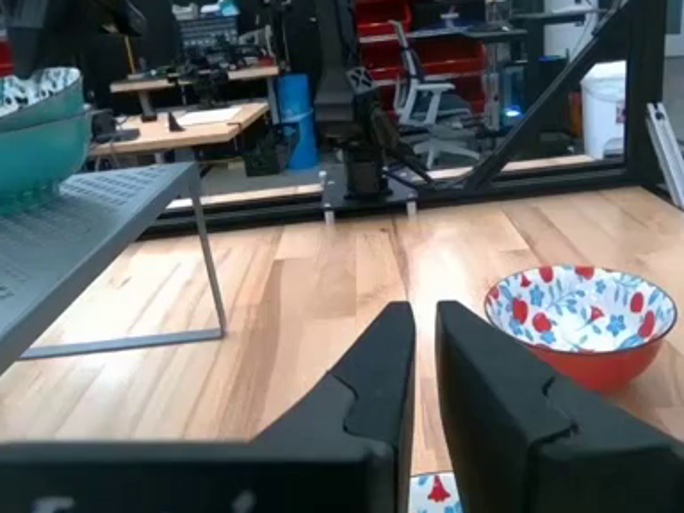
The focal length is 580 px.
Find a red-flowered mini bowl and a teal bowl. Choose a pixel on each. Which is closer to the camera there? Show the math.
Red-flowered mini bowl: pixel (590, 316), depth ≈ 42.4 cm
Teal bowl: pixel (4, 170), depth ≈ 33.9 cm
Comparison: 33.9 < 42.4
Closer: teal bowl
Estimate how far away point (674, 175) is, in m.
0.68
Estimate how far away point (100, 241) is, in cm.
29.6
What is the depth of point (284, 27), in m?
4.62
